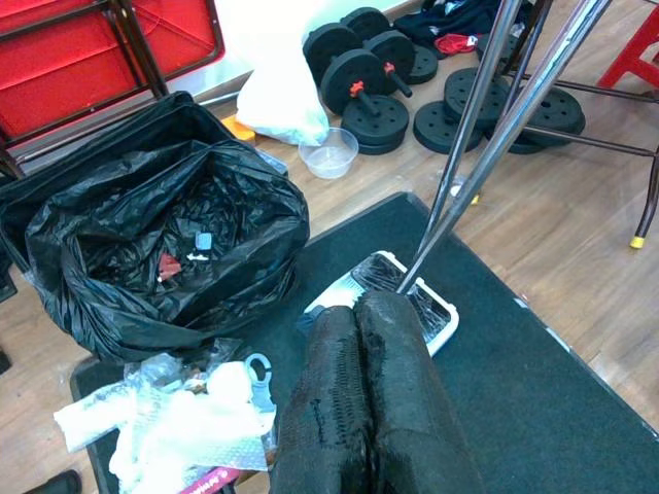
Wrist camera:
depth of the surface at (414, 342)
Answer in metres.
0.077 m, roughly.

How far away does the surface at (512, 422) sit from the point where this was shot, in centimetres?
Roughly 78.8 cm.

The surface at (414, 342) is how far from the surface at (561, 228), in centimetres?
That's roughly 111.7 cm.

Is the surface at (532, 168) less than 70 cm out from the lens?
Nope

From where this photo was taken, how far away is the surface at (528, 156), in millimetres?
Roughly 1168 mm.

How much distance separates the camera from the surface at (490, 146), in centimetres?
The camera is 49.7 cm from the surface at (490, 146).

